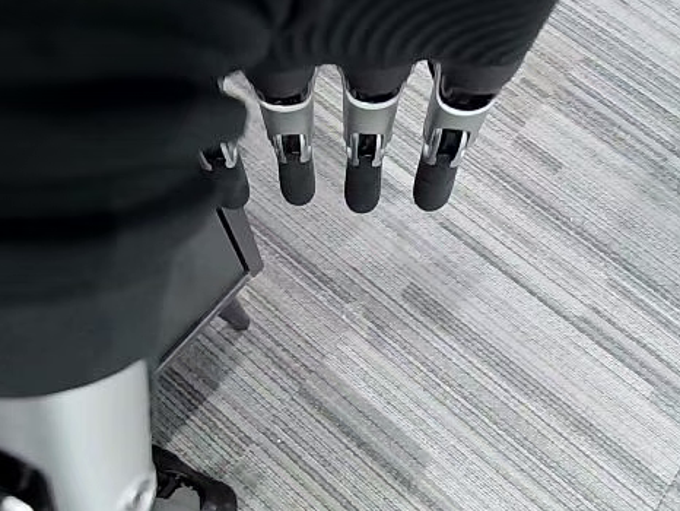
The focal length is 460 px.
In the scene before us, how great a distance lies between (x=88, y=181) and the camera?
0.074 meters

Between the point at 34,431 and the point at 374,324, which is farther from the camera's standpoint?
the point at 374,324

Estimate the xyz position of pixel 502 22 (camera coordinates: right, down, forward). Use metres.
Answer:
(0.023, -0.032, 0.070)

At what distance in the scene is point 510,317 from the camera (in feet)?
2.081

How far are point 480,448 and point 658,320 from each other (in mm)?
316

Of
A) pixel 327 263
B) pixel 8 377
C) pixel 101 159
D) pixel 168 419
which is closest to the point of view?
pixel 101 159

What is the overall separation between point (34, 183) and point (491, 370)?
2.003 ft

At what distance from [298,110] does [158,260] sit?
0.285ft

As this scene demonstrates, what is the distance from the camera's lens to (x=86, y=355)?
0.330 ft

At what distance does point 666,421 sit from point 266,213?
60.0cm

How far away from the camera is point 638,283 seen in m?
0.669

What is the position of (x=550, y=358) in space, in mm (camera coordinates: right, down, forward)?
(283, 139, 618)

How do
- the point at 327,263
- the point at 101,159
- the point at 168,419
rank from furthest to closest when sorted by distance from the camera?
the point at 327,263, the point at 168,419, the point at 101,159

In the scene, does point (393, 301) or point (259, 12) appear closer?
point (259, 12)

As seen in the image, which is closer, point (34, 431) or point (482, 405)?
point (34, 431)

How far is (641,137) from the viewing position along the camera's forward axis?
759 mm

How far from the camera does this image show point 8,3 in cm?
5.8

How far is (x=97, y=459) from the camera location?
12.1 centimetres

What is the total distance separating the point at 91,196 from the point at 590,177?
777 millimetres

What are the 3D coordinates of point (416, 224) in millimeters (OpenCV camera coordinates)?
(109, -44, 672)

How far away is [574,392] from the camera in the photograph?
604mm

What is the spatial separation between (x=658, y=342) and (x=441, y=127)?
2.111 feet

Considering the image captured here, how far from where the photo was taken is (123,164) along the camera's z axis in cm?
7.5
